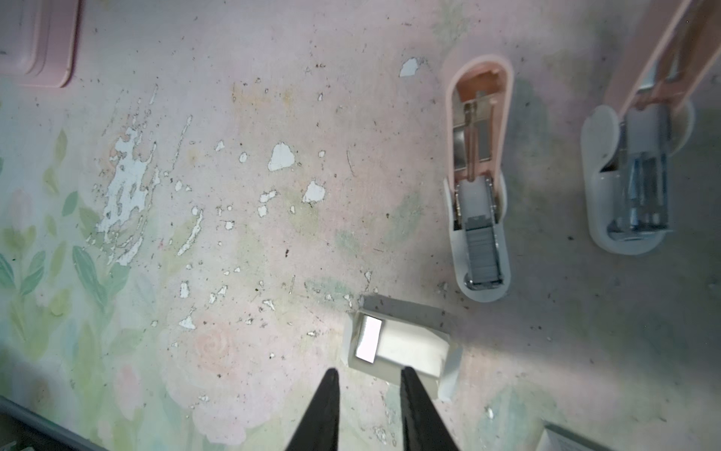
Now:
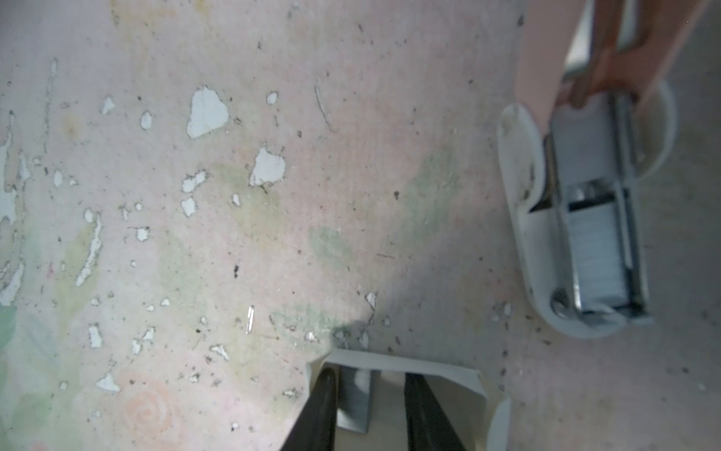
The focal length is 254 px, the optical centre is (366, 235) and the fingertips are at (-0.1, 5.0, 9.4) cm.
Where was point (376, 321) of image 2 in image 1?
[369, 289]
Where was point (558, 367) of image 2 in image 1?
[472, 323]
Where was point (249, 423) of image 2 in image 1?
[282, 353]
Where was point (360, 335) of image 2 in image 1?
[359, 297]
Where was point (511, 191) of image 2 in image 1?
[447, 219]
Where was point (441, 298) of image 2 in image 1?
[408, 277]
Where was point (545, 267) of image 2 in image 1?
[461, 260]
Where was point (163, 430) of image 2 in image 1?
[221, 357]
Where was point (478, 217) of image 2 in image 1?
[431, 231]
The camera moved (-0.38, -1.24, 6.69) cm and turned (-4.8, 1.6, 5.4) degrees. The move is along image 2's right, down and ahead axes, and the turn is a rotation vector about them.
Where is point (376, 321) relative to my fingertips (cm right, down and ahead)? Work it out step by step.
In image 1: (369, 289)
Lens distortion: small
With the camera's turn undone = (369, 289) rotated by (4.8, -1.6, -5.4) degrees = (366, 267)
Shift in y = 267 - 321 = -54 px
Pixels from centre = 267 - 235 = 32 px
Depth = (focal length * move down - pixels from centre * move ahead) / shift = (254 * (-1.24) - 32 * 6.69) / (-54) = (-314.96 - 214.08) / (-54) = -529.04 / (-54) = 9.8 cm
Right of the camera ~ 0.4 cm
Down from the camera ~ 3.1 cm
From the fingertips = (right, down, depth) - fingertips = (0.4, 3.1, 9.8) - (-0.1, 5.0, 9.4) = (0.5, -1.9, 0.4) cm
Would the fingertips close on that exact spot? maybe
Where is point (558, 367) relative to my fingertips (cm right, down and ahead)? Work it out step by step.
In image 1: (472, 323)
Lens distortion: small
With the camera's turn undone = (472, 323) rotated by (4.8, -1.6, -5.4) degrees = (468, 289)
Shift in x = 468 - 558 = -90 px
Pixels from centre = 468 - 366 = 102 px
Depth = (focal length * move right - pixels from centre * move ahead) / shift = (254 * (-0.38) - 102 * 6.69) / (-90) = (-96.52 - 682.38) / (-90) = -778.9 / (-90) = 8.7 cm
Right of the camera ~ 6.5 cm
Down from the camera ~ 4.2 cm
From the fingertips = (right, down, depth) - fingertips = (6.5, 4.2, 8.7) - (-0.1, 5.0, 9.4) = (6.6, -0.8, -0.7) cm
Would the fingertips close on that exact spot? no
